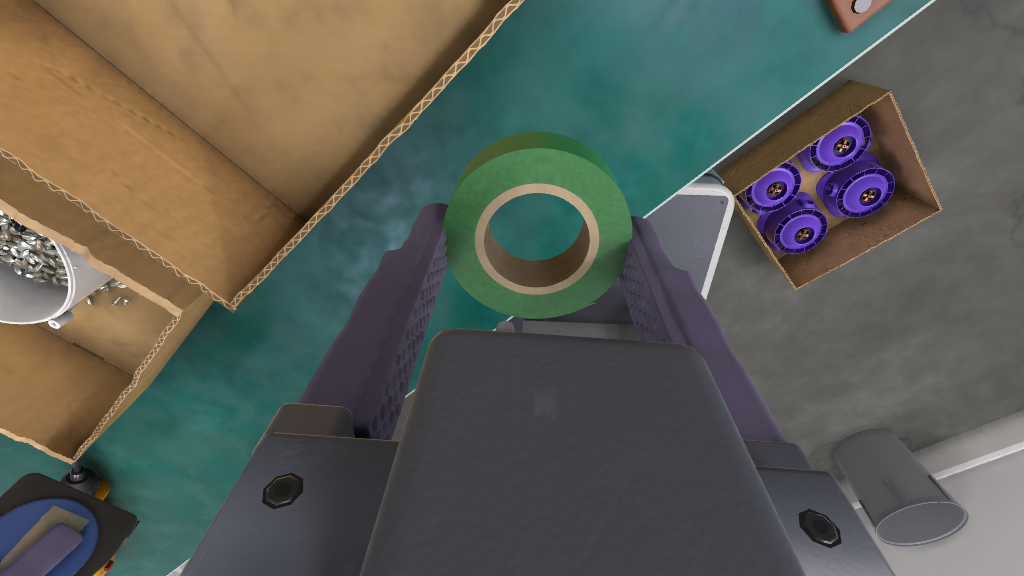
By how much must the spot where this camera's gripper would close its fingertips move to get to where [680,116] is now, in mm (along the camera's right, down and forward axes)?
(92, -81, 102)

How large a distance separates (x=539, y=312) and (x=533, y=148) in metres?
0.059

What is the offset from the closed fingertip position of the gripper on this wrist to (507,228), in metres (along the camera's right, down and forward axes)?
(-0.012, -0.020, 0.147)

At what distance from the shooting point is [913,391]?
139.8 cm

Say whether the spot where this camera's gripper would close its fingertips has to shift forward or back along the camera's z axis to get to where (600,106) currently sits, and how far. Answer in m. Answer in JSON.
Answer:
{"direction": "forward", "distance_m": 0.101}

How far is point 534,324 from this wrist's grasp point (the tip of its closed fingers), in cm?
85.7

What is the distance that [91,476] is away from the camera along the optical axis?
0.473 meters

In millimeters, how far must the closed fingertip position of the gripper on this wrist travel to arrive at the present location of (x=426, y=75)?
149

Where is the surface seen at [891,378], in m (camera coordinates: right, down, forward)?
(1.155, 0.275, 1.372)

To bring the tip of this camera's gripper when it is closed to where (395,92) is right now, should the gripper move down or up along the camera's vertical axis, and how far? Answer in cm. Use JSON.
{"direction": "up", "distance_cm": 9.4}

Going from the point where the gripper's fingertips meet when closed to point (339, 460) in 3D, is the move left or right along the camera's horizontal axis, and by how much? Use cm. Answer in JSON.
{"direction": "left", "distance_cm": 3.2}

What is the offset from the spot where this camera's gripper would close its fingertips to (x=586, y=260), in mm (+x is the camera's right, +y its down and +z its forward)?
(17, 12, -16)

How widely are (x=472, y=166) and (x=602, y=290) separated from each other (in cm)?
6.1

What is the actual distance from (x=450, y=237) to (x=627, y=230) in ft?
0.188

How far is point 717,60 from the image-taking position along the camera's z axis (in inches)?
9.93

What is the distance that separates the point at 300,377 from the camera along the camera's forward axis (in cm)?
40.3

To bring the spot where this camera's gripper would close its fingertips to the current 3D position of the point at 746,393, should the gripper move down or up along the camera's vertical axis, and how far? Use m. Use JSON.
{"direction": "down", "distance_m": 0.042}

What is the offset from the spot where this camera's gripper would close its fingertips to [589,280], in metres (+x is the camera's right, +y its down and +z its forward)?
(0.018, 0.019, -0.011)

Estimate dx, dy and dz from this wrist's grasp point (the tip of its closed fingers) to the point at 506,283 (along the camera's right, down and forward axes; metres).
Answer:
(-0.010, 0.020, -0.010)

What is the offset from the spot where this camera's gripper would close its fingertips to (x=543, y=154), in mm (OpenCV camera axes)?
(1, -18, -35)
